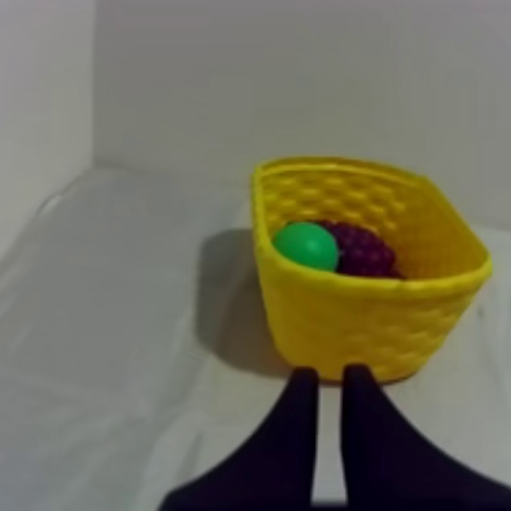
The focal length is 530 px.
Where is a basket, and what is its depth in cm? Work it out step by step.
Pixel: (344, 320)
Edges: (258, 269), (491, 269)
Span in pixels = 491 - 258 = 233 px
Actual span ≈ 17.9 cm
Distance = focal length × actual span / span in pixels = 530 × 17.9 / 233 = 40.7 cm
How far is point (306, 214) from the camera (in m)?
0.569
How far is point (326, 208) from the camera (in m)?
0.573
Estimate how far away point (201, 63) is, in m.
0.664
